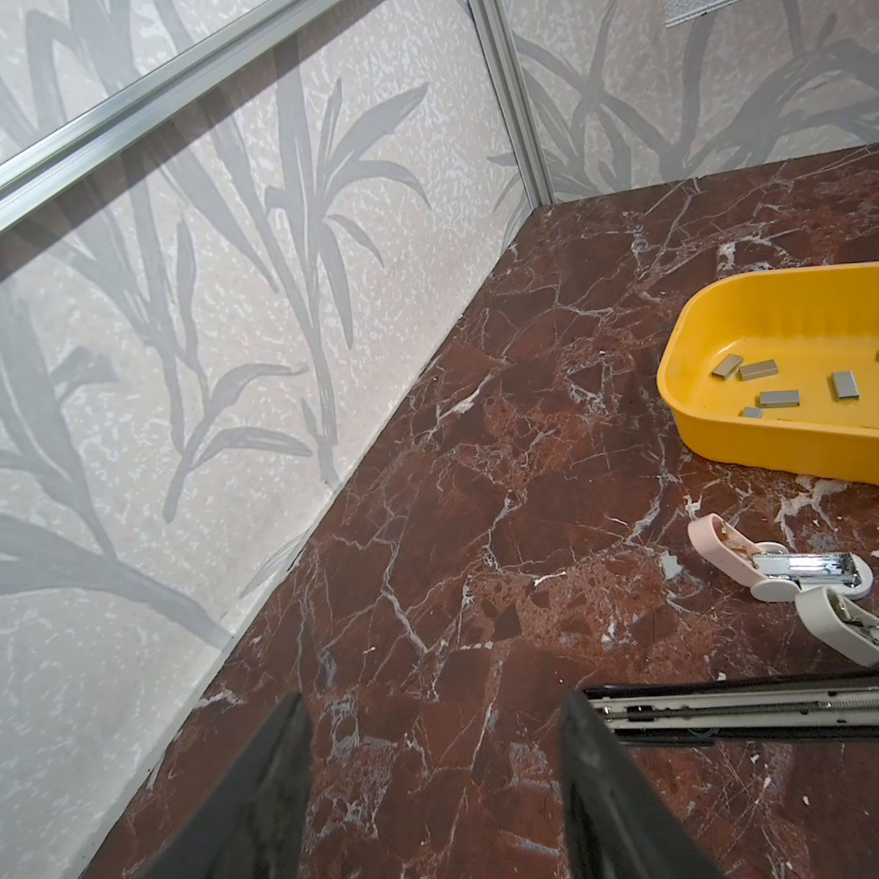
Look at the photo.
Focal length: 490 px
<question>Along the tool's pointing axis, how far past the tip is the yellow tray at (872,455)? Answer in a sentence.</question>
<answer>Along the gripper's pointing direction, the yellow tray at (872,455) lies ahead of the fingertips by 21.0 cm.</answer>
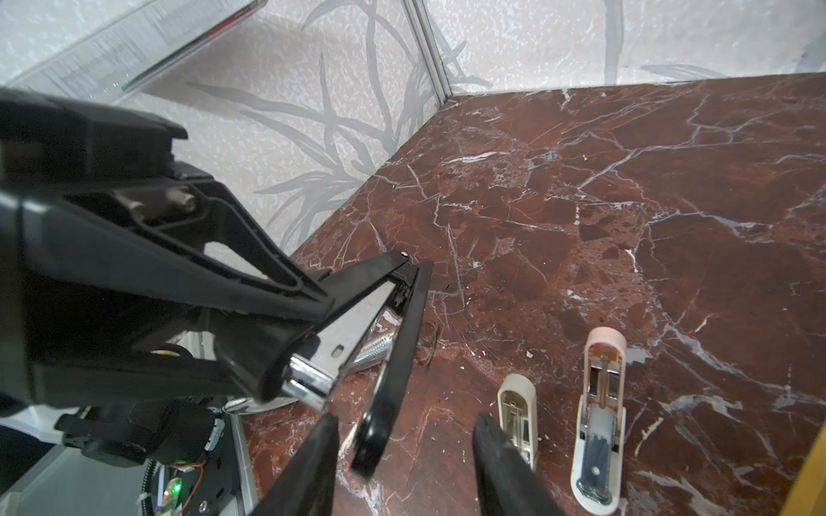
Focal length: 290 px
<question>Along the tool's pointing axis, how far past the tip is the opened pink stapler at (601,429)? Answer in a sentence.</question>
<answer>Along the gripper's pointing direction, the opened pink stapler at (601,429) lies ahead of the fingertips by 6.8 cm.</answer>
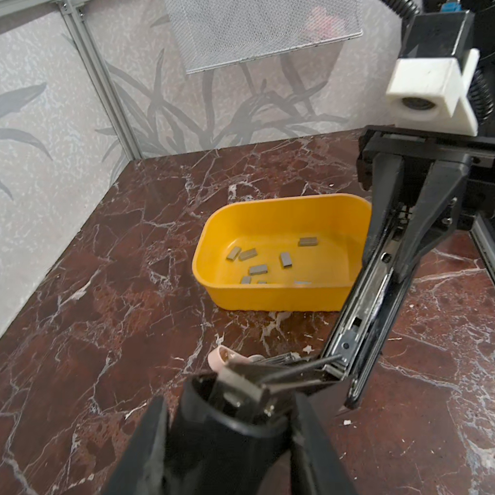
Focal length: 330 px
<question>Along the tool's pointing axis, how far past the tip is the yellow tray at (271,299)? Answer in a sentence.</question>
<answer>Along the gripper's pointing direction, the yellow tray at (271,299) lies ahead of the fingertips by 26.5 cm.</answer>
